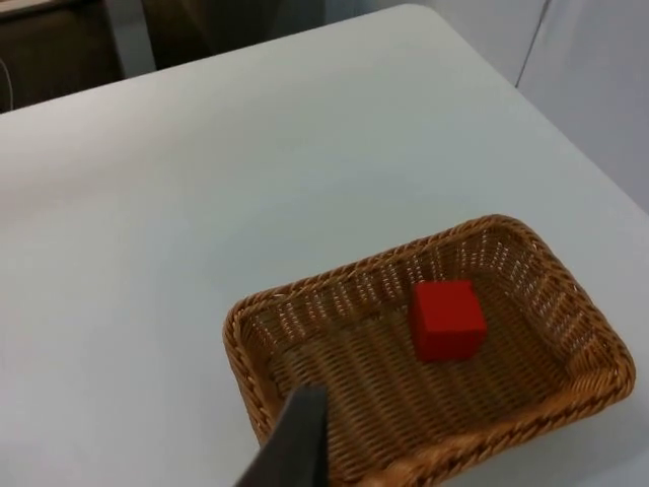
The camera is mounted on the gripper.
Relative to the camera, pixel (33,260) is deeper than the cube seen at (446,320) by 3.6 inches.
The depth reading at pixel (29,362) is 20.8 inches.
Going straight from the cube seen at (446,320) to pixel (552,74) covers 14.8 inches.
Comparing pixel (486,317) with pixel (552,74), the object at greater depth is pixel (552,74).
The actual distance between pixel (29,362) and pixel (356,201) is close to 13.5 inches.
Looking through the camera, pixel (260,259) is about 23.7 inches away.
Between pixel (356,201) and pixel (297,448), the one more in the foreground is pixel (297,448).
